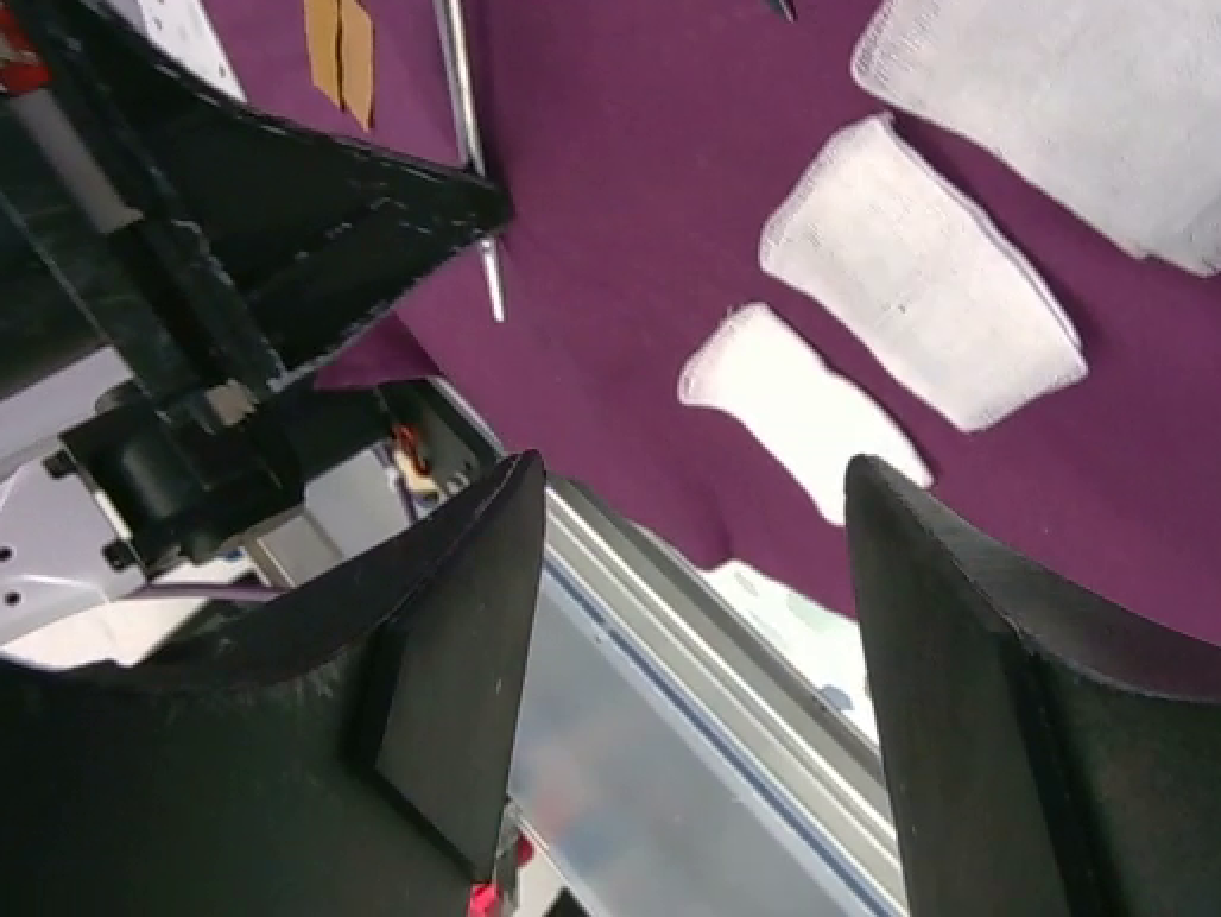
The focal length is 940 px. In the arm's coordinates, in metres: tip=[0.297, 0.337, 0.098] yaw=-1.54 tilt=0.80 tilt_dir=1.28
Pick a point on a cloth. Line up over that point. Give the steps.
Cloth: at (1129, 55)
Going straight down, the gripper lands at: (969, 279)
Offset right in the image ≈ 0.022 m
Offset up in the image ≈ 0.052 m
Image right, in the arm's axes = (cos(yaw), sin(yaw)) = (cos(-1.54), sin(-1.54)) = (0.031, -1.000)
Image up, in the arm's axes = (-sin(yaw), cos(yaw)) = (1.000, 0.031)
Move = offset right × image right + offset up × image up = 0.022 × (0.031, -1.000) + 0.052 × (1.000, 0.031) = (0.053, -0.020) m
New position = tip + move = (0.297, 0.337) + (0.053, -0.020) = (0.350, 0.317) m
Distance to move = √(0.053² + (-0.020)²) = 0.057 m
Already lined up (within 0.02 m)? 0.057 ≥ 0.02, so no
